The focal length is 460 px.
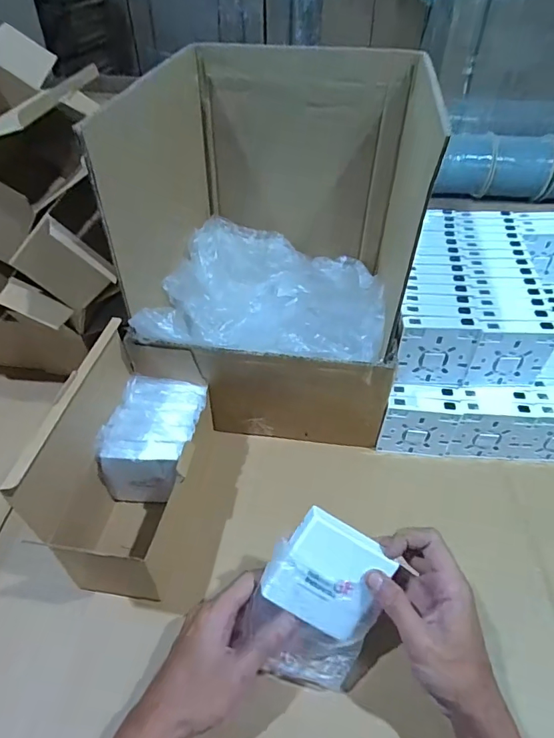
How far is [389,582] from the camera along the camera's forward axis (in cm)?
37.0

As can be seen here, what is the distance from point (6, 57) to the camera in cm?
60.8

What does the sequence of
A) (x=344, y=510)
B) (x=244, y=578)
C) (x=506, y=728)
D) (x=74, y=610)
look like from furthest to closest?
(x=344, y=510) → (x=74, y=610) → (x=244, y=578) → (x=506, y=728)

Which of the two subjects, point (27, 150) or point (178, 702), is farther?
point (27, 150)

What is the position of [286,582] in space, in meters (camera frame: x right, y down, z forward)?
(0.008, 0.180, 0.385)

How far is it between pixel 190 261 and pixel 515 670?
0.57m

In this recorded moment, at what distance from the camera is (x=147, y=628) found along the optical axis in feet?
1.46

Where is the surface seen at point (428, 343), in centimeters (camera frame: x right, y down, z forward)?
(17.2, -2.9, 52.2)

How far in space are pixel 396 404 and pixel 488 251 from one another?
0.848 feet

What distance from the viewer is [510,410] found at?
53.7 centimetres

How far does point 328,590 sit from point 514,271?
0.45 m

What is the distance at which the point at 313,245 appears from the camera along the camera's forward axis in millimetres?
743

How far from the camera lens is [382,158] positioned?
640 mm

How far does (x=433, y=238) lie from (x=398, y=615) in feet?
1.58

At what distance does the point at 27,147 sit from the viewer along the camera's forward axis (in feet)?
2.13

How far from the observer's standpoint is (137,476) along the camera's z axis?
49.5cm

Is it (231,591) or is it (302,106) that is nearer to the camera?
(231,591)

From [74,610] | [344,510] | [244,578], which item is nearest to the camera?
[244,578]

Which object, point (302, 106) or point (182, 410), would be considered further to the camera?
point (302, 106)

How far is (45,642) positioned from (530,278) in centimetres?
66.4

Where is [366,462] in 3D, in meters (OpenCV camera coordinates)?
(0.113, 0.117, 0.576)

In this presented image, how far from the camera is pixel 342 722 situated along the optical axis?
388mm

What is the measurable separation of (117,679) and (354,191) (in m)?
0.66
